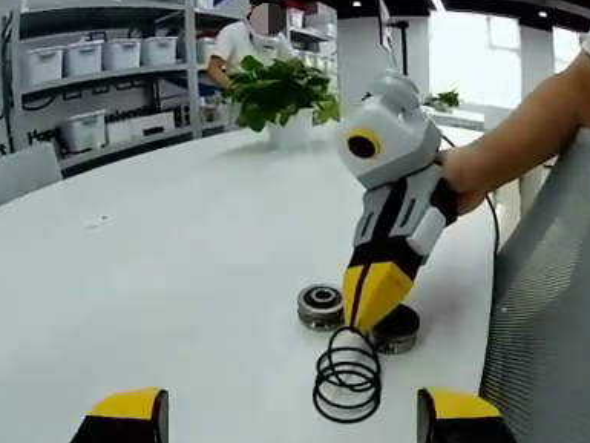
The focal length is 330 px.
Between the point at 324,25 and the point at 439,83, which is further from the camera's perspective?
the point at 439,83

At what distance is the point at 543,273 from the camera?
243 millimetres

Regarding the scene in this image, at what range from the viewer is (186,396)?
19.1cm

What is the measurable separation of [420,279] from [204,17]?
299.1cm

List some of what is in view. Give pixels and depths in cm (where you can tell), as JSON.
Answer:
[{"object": "potted plant", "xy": [278, 94], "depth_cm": 90.1}, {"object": "rings", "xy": [347, 379]}]

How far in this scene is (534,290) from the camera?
0.809 ft

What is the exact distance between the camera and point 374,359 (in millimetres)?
216

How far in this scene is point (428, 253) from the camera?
8.30 inches

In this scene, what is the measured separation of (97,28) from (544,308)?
9.748 feet

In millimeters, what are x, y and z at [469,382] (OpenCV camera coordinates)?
(123, 112, 184)

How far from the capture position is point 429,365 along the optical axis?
0.674 feet

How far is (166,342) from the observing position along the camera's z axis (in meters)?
0.243

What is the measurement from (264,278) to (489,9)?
5.917 metres

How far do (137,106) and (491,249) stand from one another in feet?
9.644

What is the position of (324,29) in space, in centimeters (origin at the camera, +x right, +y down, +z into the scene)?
(38.7, -279.0, 411.4)

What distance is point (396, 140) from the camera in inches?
9.18

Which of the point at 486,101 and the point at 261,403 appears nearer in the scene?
the point at 261,403
